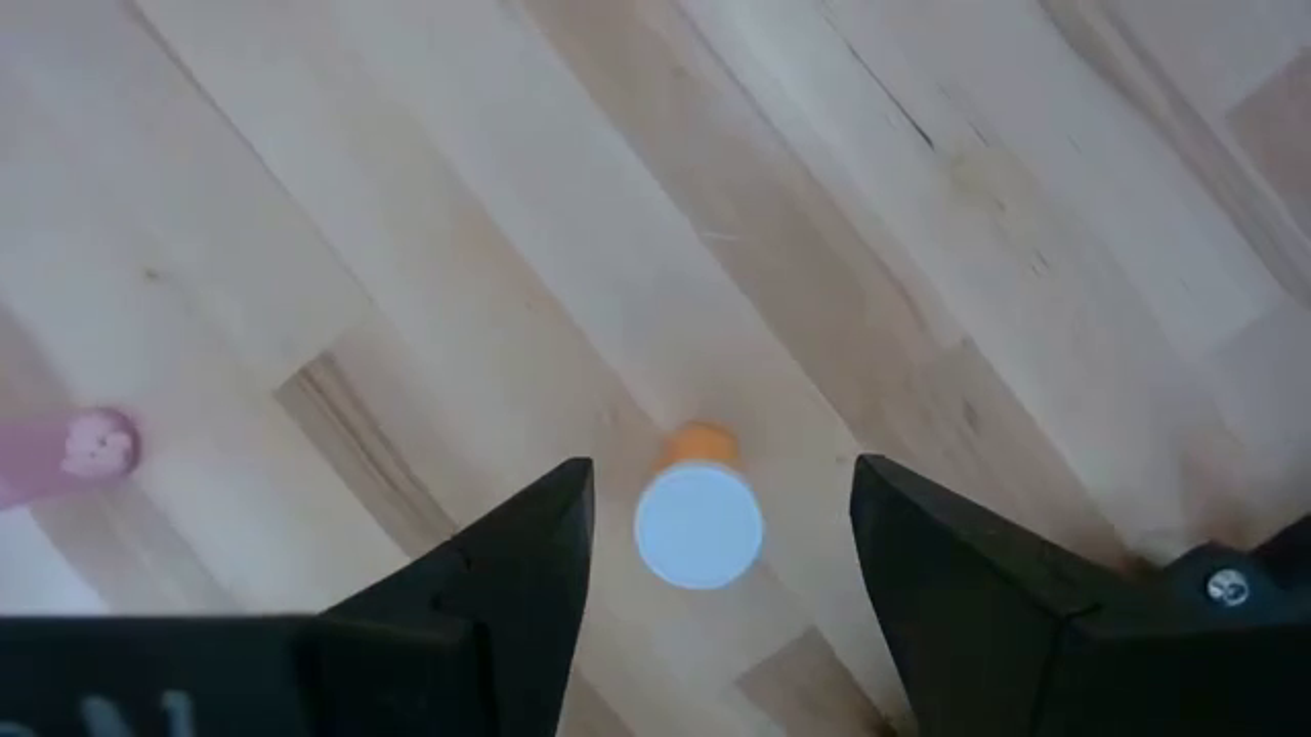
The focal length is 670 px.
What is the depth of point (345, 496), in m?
0.205
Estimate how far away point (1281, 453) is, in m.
0.188
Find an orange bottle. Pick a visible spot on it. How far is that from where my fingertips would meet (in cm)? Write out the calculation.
Where the fingertips would meet: pixel (729, 488), depth ≈ 10.9 cm
Orange bottle: pixel (697, 512), depth ≈ 13.5 cm
Forward = object depth - fingertip depth = 13.5 - 10.9 = 2.6 cm
Right of the fingertips ≈ -0.4 cm
Down from the fingertips ≈ 0.9 cm
Total distance = √(forward² + right² + down²) = √(2.6² + (-0.4)² + 0.9²) = 2.8 cm
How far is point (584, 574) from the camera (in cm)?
9.7
